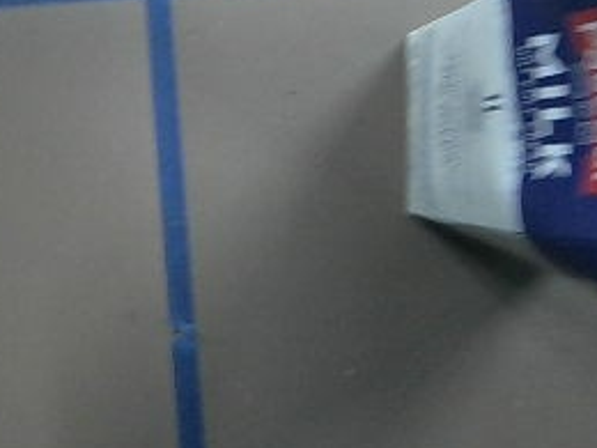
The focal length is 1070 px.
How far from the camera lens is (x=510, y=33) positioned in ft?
1.018

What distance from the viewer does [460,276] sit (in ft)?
1.401

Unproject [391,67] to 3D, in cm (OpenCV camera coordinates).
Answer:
(3.6, -6.0, 41.8)

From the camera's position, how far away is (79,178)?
40.5cm

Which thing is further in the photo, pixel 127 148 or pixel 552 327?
pixel 552 327

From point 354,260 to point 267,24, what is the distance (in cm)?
9.7

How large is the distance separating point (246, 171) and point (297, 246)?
0.114 ft

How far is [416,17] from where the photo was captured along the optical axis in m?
0.418

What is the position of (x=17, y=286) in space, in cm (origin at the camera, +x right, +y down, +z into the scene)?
(-10.7, 2.4, 40.5)

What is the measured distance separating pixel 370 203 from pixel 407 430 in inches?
3.44

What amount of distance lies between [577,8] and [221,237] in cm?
18.0

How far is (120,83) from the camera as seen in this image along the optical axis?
1.326 ft

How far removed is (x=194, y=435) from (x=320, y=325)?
0.210ft

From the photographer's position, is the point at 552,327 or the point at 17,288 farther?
the point at 552,327

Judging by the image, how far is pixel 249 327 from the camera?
418 mm

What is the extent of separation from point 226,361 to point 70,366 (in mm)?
60

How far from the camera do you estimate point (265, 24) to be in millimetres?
410

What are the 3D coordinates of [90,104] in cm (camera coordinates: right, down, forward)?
(-7.9, -4.5, 40.3)

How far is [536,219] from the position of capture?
30.4 centimetres

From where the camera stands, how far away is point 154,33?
404mm
